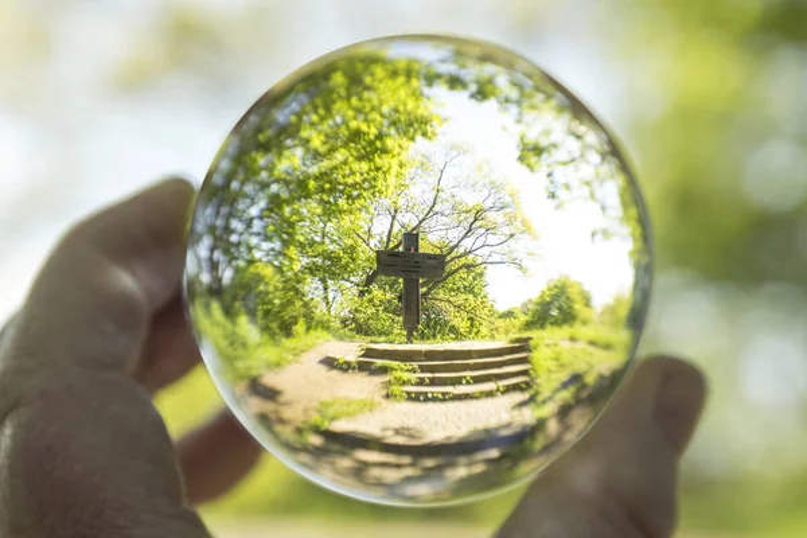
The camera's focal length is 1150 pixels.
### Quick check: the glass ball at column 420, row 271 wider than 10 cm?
no

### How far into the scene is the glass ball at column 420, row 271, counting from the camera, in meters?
0.187 m

